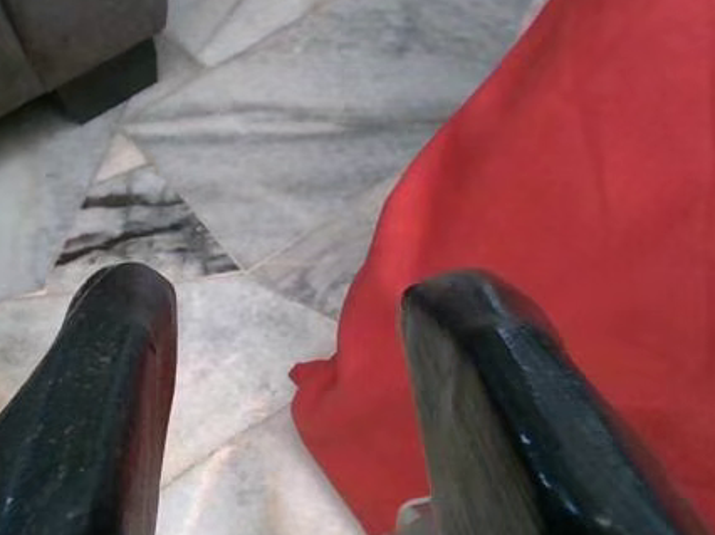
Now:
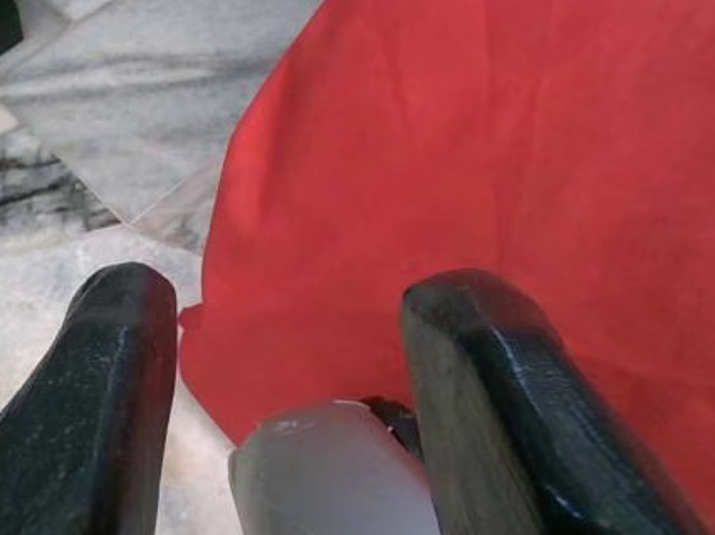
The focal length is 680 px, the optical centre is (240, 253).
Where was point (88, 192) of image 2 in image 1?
[208, 235]
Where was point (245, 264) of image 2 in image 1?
[385, 331]
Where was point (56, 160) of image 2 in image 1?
[179, 200]
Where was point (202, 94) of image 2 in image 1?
[329, 149]
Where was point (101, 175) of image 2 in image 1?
[223, 219]
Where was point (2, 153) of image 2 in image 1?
[128, 189]
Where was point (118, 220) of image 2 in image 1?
[236, 267]
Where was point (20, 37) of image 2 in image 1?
[155, 80]
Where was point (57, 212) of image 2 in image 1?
[177, 252]
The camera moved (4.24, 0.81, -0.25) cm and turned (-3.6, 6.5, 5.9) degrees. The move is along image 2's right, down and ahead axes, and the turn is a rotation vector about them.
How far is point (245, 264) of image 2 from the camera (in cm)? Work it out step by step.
Same point in image 1: (385, 331)
Lens distortion: small
With the camera's turn undone = (385, 331) rotated by (3.6, -6.5, -5.9) degrees = (310, 276)
Parallax in x = 310 - 245 = 65 px
Pixels from centre = 310 - 240 = 70 px
Depth = (focal length * move right - pixels from centre * move ahead) / parallax = (680 * 4.24 - 70 * (-0.25)) / 65 = (2883.2 - (-17.5)) / 65 = 2900.7 / 65 = 44.6 cm
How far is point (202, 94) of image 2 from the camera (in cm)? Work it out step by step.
Same point in image 1: (329, 149)
Lens distortion: small
With the camera's turn undone = (329, 149) rotated by (3.6, -6.5, -5.9) degrees = (239, 101)
Parallax in x = 239 - 202 = 37 px
Pixels from centre = 239 - 240 = -1 px
Depth = (focal length * move right - pixels from centre * move ahead) / parallax = (680 * 4.24 - (-1) * (-0.25)) / 37 = (2883.2 - 0.25) / 37 = 2882.95 / 37 = 77.9 cm
